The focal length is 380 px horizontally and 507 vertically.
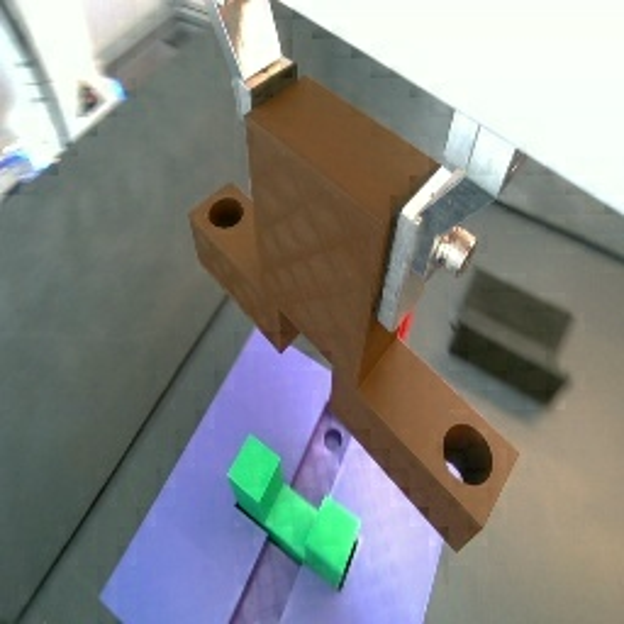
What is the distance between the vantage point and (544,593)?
1.137 feet

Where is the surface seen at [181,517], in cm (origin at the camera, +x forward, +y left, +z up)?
(32.8, 10.6, -13.2)

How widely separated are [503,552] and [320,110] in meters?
0.37

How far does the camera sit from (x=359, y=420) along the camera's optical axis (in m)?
0.18

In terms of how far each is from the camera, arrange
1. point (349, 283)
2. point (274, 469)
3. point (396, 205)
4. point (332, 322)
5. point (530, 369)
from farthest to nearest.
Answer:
point (530, 369), point (274, 469), point (332, 322), point (349, 283), point (396, 205)

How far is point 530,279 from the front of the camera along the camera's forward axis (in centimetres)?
51.6

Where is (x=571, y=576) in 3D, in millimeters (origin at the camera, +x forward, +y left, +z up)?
(353, -249, -183)

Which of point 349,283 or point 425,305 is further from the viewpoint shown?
point 425,305

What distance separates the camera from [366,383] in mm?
174

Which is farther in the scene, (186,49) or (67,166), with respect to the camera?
(186,49)

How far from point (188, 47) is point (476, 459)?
483mm

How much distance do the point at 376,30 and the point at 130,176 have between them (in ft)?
1.34

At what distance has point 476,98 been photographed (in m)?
0.07

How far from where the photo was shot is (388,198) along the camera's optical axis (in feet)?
0.38

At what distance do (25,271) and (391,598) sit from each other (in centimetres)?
38.5

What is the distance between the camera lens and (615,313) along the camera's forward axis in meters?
0.49

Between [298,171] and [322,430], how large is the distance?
28.3 cm

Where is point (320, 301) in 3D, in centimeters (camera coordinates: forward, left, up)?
(15.9, -0.7, 0.4)

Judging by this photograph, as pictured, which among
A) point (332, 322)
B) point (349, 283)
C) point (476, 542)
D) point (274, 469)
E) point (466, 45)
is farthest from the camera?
point (476, 542)

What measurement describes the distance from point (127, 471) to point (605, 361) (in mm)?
559

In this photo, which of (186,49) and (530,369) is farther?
(186,49)

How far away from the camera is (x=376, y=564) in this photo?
0.31 metres

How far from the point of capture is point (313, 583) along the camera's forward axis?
30.5 cm
